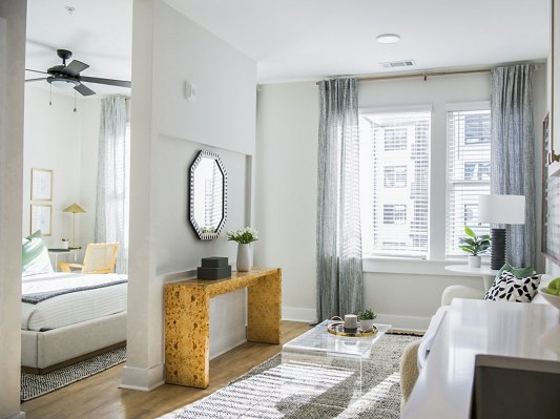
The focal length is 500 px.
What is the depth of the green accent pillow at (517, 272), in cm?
386.2
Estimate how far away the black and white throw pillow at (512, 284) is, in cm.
333.9
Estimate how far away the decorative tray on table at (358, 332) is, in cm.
359.6
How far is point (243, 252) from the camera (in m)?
4.39
